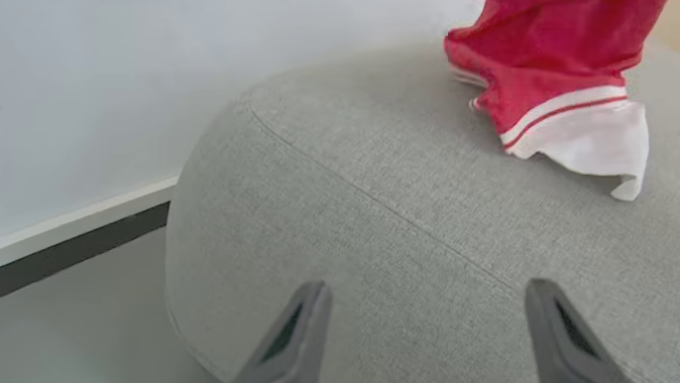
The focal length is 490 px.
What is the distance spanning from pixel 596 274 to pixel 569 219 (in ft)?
0.13

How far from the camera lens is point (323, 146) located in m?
0.33

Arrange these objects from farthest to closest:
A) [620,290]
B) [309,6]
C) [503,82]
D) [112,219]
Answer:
[309,6] → [112,219] → [503,82] → [620,290]

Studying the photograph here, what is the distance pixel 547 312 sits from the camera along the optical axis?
0.09m

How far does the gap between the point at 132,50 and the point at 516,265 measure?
460 millimetres

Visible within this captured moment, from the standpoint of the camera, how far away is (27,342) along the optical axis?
0.52m

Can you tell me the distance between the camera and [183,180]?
389mm

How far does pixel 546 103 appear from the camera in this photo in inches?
12.72

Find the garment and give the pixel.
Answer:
[575,7]

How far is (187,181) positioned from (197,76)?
0.950 feet

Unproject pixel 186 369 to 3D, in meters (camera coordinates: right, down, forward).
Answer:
(-0.166, 0.194, 0.535)

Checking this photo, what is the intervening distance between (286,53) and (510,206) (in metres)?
0.52

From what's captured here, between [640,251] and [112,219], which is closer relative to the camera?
[640,251]

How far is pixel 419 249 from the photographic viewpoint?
0.935ft

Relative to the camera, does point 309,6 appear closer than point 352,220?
No

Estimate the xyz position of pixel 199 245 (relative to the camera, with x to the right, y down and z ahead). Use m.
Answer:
(-0.102, 0.040, 0.372)

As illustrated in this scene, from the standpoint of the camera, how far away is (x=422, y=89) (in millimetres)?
385

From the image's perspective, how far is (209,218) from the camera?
0.36 m
